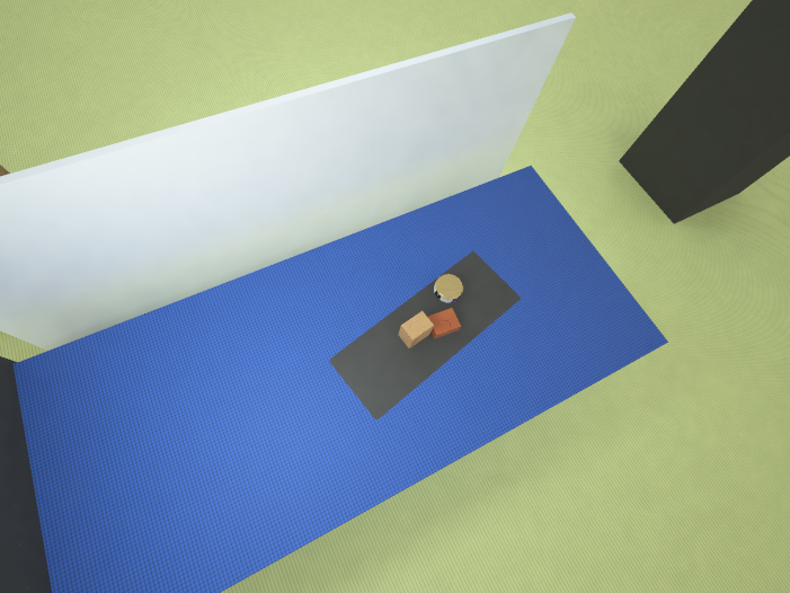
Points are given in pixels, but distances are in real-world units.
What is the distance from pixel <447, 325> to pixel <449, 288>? 116 millimetres
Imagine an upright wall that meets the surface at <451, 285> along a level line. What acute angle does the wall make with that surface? 90°
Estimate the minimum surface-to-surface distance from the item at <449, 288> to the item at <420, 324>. 96 millimetres
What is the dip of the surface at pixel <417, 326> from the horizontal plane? 1°
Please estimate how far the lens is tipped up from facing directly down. 25°
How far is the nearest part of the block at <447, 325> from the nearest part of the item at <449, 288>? 28 millimetres
